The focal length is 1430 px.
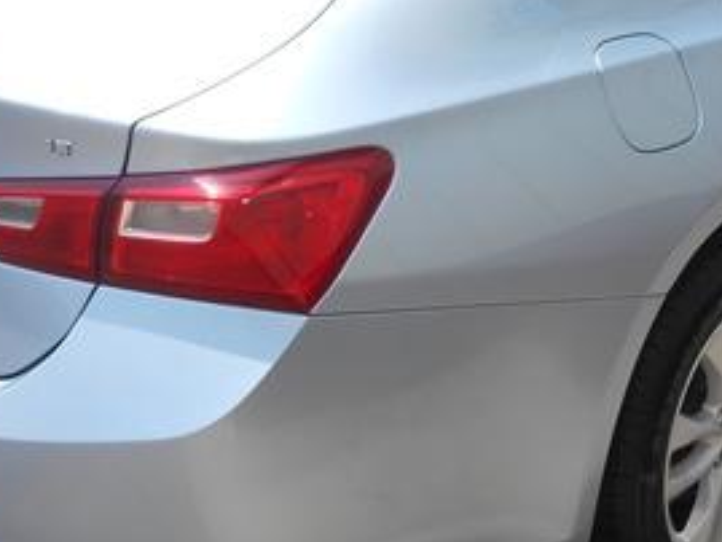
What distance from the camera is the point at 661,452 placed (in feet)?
7.84

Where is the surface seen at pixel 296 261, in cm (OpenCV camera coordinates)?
(-8, -1, 191)

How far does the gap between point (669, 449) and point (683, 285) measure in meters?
0.28

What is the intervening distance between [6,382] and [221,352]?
13.6 inches

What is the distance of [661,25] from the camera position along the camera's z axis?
2.35m

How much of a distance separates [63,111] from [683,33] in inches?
41.2

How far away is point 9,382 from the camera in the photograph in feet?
6.72

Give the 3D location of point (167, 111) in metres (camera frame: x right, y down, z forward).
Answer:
(-0.26, -0.22, 1.94)

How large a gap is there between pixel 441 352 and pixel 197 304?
347 millimetres

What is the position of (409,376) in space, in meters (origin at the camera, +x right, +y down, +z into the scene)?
(0.07, 0.15, 1.99)

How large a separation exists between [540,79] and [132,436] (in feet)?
2.60

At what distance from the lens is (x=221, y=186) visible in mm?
1900

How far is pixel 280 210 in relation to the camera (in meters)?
1.90

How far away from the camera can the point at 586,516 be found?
2.30m

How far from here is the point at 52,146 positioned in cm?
199

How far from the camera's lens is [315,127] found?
6.33 ft

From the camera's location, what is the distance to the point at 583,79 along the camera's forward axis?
7.20ft

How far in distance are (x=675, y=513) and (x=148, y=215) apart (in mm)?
1164
